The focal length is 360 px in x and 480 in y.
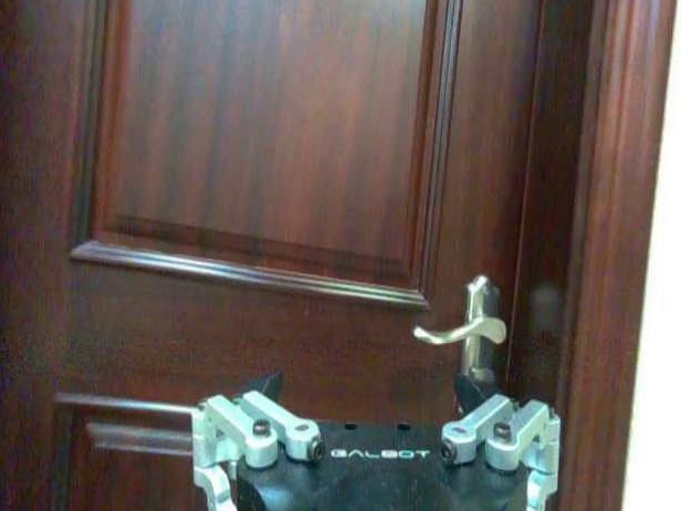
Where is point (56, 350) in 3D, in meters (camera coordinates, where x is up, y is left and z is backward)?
(-0.085, 0.340, -0.444)

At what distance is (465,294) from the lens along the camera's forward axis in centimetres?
48.3

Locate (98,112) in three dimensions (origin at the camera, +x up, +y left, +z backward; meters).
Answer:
(0.126, 0.284, -0.438)

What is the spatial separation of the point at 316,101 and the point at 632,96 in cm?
35.1

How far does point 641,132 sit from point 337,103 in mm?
337

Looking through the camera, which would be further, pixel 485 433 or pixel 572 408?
pixel 572 408

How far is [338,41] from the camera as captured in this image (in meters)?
0.461

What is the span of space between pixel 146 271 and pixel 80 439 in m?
0.174

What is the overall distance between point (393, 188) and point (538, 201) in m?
0.184

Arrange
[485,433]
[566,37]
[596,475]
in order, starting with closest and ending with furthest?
[485,433] → [596,475] → [566,37]

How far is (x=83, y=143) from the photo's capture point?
17.24 inches

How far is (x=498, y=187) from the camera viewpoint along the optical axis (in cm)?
48.3

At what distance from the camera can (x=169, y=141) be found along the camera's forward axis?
0.448 m

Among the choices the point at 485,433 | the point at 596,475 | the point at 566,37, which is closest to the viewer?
the point at 485,433

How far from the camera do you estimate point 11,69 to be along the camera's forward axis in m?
0.428

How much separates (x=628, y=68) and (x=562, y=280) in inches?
7.13

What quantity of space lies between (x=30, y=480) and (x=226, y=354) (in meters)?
0.253

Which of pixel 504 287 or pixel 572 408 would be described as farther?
pixel 504 287

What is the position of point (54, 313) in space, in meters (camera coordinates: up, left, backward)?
(-0.052, 0.341, -0.442)

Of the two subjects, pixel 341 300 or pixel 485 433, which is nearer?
pixel 485 433

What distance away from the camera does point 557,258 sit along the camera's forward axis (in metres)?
0.412

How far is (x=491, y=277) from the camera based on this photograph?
48.4cm

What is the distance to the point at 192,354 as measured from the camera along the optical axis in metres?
0.459
